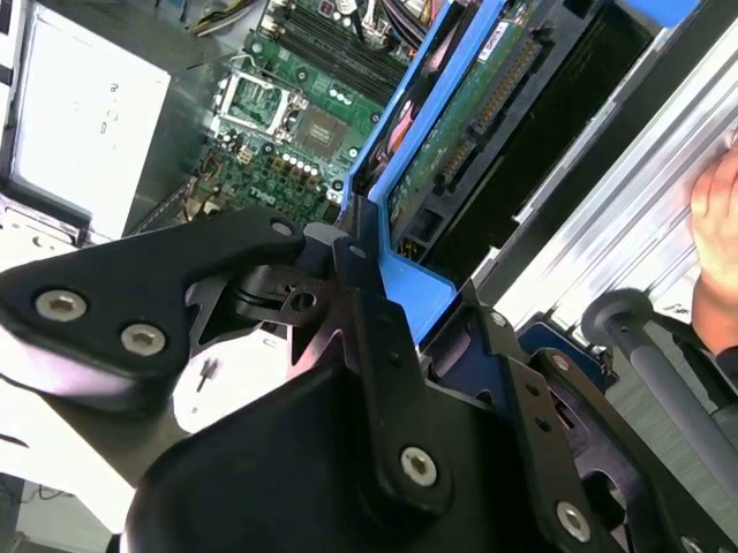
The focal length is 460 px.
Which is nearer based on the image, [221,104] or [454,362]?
[454,362]

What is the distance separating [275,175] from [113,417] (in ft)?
1.311

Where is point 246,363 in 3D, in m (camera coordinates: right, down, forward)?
(-0.157, 0.116, 0.591)

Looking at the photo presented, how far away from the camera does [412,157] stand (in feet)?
0.502

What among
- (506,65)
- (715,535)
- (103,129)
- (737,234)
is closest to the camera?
(715,535)

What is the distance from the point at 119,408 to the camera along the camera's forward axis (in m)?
0.065

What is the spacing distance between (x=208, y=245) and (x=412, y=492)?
0.060 metres

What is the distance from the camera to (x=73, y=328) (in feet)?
0.206

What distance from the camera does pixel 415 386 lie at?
0.078 m

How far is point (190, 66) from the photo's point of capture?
30.0 centimetres

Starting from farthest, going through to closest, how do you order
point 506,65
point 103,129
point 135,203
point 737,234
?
point 737,234, point 135,203, point 103,129, point 506,65

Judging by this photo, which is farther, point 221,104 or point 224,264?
point 221,104

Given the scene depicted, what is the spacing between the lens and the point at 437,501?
6.1 centimetres

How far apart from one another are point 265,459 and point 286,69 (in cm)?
39.5

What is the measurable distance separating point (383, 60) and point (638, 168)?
27.6 cm

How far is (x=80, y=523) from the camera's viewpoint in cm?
199.2

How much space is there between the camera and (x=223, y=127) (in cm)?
42.2

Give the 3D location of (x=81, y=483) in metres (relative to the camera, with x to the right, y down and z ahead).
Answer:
(-0.042, 0.031, 0.067)

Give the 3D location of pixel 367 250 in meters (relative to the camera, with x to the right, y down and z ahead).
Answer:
(0.000, -0.006, 0.122)

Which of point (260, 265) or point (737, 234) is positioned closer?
point (260, 265)

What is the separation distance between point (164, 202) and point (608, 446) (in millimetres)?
395

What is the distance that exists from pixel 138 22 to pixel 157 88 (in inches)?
3.60

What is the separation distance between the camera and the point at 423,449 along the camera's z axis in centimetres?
6.7
